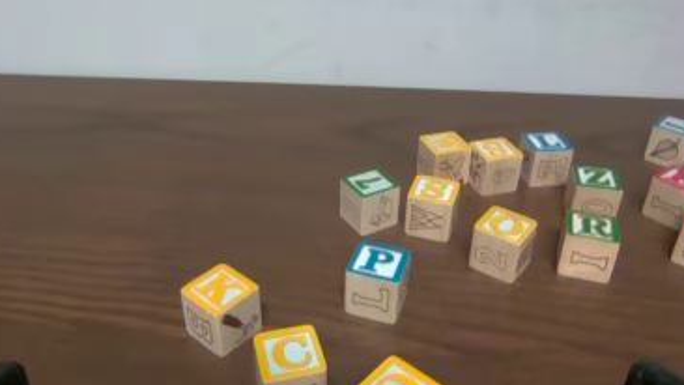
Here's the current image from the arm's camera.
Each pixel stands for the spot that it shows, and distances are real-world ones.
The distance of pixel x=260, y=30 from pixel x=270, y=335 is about 0.388 meters.
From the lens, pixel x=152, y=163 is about 0.483 meters away.
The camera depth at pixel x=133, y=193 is 0.445 meters.
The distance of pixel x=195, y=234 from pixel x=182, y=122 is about 0.177 meters.
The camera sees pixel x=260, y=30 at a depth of 0.599 meters.
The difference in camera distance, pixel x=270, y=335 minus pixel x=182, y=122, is -0.258 meters.
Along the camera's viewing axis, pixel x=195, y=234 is 0.403 meters out.
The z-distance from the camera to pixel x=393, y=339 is 0.329 meters.
